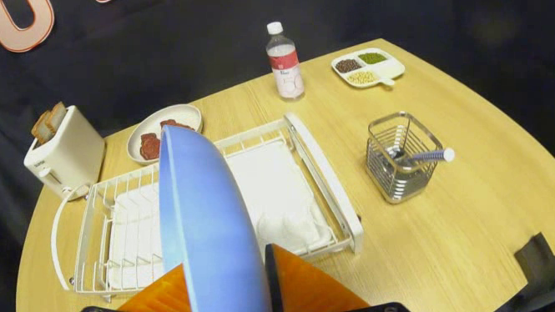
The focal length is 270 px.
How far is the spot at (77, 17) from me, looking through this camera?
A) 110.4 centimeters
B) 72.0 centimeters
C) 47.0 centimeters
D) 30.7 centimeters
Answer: C) 47.0 centimeters
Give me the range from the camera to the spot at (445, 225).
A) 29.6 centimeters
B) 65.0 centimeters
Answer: A) 29.6 centimeters
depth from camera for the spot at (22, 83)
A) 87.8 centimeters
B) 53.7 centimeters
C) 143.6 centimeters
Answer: B) 53.7 centimeters
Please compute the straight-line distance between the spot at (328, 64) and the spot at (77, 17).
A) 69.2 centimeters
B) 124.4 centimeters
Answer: A) 69.2 centimeters
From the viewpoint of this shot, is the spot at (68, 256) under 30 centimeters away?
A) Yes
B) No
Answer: B) No
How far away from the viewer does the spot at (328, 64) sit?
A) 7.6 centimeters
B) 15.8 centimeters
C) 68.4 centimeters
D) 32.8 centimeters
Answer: C) 68.4 centimeters
